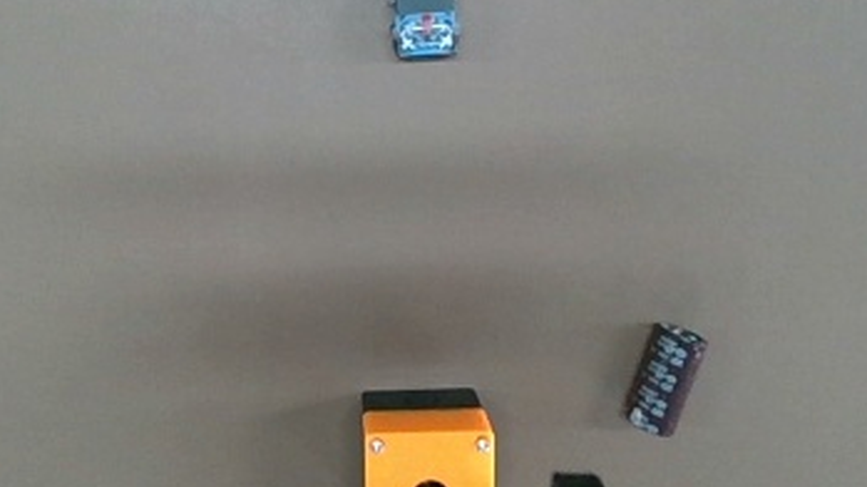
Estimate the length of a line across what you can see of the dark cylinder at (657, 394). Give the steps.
Actual size ≈ 6.5 cm
Endpoints: (644, 431), (682, 329)
Apparent size = √((682 - 644)² + (431 - 329)²) = 109 px
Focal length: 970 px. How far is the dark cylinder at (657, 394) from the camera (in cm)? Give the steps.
Depth = focal length × actual size / apparent size = 970 × 6.5 / 109 = 57.8 cm
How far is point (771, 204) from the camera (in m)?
0.577
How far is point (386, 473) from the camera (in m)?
0.530
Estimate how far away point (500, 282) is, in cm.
58.2
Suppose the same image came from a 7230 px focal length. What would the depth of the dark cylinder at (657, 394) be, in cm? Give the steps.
Depth = focal length × actual size / apparent size = 7230 × 6.5 / 109 = 431.1 cm
